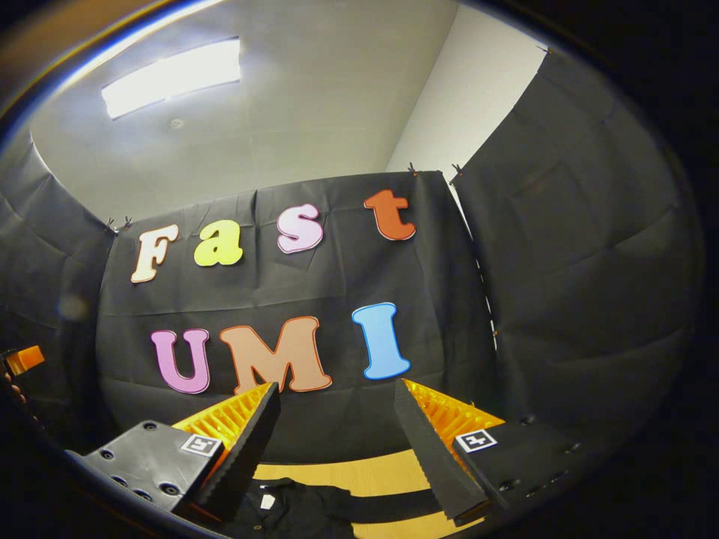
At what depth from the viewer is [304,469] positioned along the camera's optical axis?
0.55m

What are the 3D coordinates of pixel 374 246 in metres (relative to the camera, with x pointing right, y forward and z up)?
(0.059, 0.965, 0.103)

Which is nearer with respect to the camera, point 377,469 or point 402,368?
point 377,469

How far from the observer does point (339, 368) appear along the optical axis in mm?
774

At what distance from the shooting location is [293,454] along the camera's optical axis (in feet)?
2.00

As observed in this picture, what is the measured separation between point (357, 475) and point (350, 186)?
1286 millimetres

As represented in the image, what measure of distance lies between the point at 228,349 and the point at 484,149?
4.522 ft

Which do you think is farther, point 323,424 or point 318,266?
point 318,266

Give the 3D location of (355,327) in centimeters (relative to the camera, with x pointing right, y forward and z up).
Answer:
(-1.1, 83.9, -22.7)

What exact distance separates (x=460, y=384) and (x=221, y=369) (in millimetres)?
877

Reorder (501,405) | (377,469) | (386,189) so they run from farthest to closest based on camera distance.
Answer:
(386,189) > (501,405) > (377,469)

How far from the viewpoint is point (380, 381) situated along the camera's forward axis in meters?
0.77

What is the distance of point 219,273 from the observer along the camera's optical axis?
2.858ft

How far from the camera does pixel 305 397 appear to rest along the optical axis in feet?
2.34

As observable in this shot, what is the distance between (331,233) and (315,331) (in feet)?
1.43

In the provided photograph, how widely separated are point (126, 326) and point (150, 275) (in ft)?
0.96

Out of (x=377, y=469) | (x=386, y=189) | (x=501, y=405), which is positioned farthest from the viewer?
(x=386, y=189)

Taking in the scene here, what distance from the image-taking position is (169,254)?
2.866ft

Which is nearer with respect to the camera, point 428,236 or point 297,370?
point 297,370

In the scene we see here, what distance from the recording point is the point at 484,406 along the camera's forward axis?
2.427 ft

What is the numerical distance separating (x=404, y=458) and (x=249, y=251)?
1.06m

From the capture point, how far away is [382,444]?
665 mm

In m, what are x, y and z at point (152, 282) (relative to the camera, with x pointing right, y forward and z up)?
(-0.882, 0.784, -0.037)
